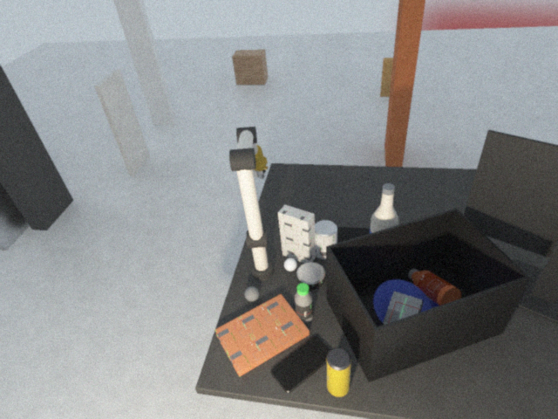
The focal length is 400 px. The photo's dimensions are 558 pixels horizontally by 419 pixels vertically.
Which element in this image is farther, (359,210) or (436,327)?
(359,210)

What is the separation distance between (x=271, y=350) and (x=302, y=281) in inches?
8.98

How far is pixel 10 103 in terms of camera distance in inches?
85.46

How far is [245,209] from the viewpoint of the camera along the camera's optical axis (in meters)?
1.046

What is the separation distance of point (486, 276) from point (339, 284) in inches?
15.12

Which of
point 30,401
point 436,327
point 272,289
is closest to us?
point 436,327

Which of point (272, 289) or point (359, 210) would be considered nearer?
point (272, 289)

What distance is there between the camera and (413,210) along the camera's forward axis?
1.404m

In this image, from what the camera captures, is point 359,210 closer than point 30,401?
Yes

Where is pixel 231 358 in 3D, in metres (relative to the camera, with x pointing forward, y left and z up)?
(1.010, 0.121, -0.378)

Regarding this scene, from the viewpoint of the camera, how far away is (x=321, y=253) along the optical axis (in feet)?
4.084

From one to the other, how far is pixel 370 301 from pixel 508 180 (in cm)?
47.7

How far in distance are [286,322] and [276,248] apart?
303 mm

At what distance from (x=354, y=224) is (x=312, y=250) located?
0.737 ft

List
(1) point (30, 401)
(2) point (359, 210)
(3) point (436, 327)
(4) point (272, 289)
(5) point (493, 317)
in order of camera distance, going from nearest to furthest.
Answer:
(3) point (436, 327)
(5) point (493, 317)
(4) point (272, 289)
(2) point (359, 210)
(1) point (30, 401)

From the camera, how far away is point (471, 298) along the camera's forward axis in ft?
2.802

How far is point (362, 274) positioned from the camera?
111.4cm

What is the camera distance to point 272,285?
1.202m

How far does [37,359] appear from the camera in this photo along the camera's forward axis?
5.874 feet

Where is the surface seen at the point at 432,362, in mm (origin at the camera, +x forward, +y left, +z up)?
(978, -377, -377)

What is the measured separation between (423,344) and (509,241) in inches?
15.54

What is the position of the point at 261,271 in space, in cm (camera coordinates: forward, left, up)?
(120.2, 5.4, -18.9)

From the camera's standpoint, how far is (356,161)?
9.063 feet
